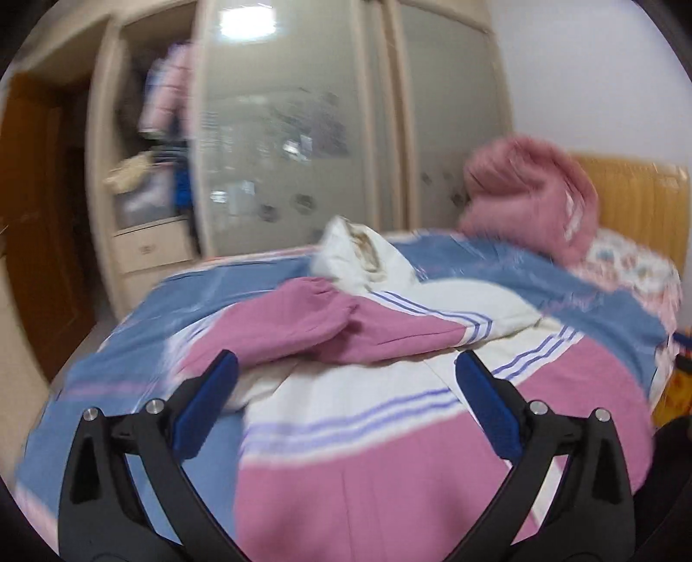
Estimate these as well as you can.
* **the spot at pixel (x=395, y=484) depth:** 164 mm
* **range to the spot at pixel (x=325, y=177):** 1172 mm
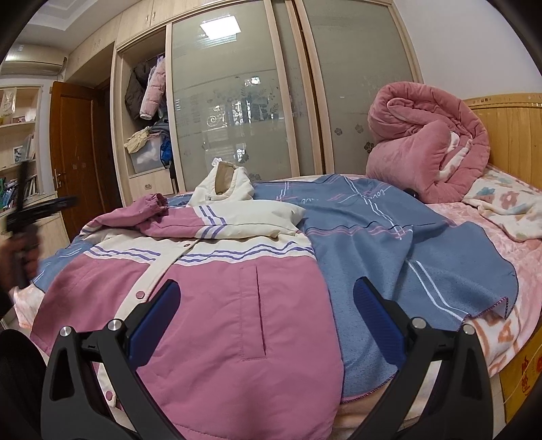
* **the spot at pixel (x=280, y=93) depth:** 1150 mm
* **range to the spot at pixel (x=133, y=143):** 1352 mm
